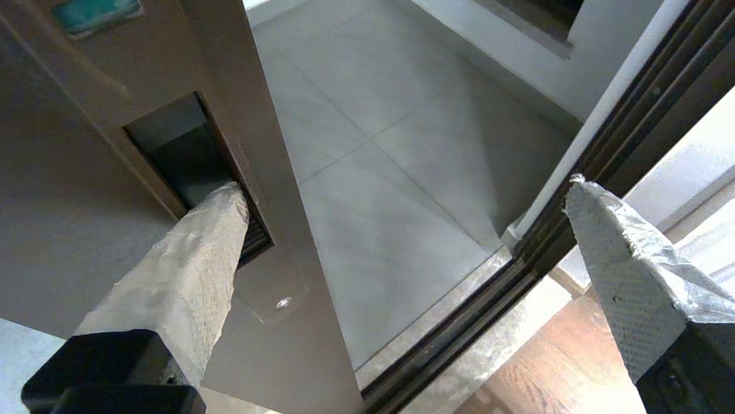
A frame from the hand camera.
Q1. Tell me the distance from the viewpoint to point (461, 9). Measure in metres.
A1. Approximately 1.73 meters.

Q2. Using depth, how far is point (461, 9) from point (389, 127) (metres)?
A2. Approximately 0.62 meters.

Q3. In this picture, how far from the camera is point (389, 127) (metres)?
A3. Approximately 1.62 meters.

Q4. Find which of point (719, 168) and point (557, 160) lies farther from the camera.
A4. Point (557, 160).

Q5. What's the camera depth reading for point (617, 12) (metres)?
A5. Approximately 1.23 meters.

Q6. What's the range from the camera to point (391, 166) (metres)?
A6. Approximately 1.52 meters.

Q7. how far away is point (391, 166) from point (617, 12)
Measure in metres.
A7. Approximately 0.85 meters.

